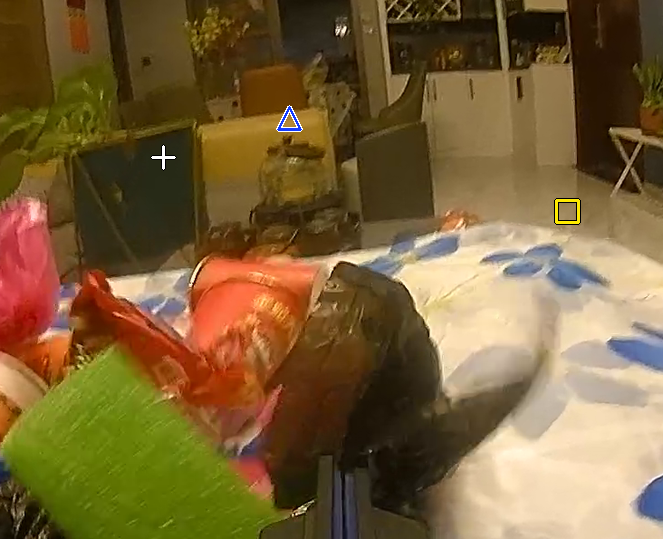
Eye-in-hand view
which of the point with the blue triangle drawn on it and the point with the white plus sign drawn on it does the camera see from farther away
the point with the blue triangle drawn on it
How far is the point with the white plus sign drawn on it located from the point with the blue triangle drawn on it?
5 feet
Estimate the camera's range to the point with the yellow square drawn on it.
9 feet
